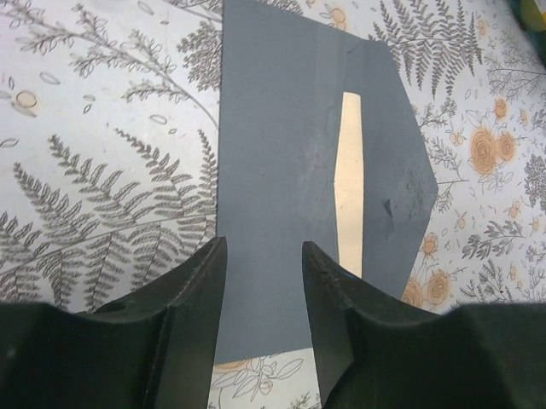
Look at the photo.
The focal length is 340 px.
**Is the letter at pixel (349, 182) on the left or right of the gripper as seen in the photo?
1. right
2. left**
1

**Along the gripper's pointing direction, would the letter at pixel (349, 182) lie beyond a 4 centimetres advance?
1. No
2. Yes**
2

